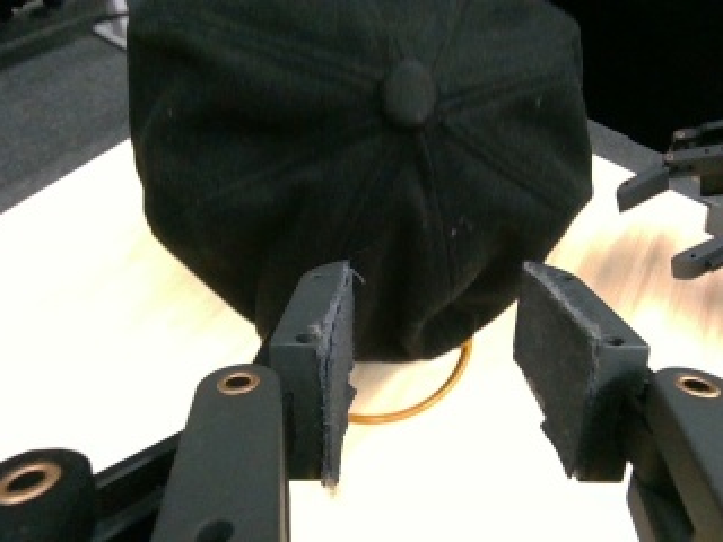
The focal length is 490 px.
camera depth of point <674, 346> (metres) ... 0.38
camera depth of point <120, 208> (metres) ... 0.43
camera depth of point <206, 25> (metres) ... 0.17
camera depth of point <550, 46> (metres) ... 0.17
camera depth of point <552, 484> (metres) ... 0.31
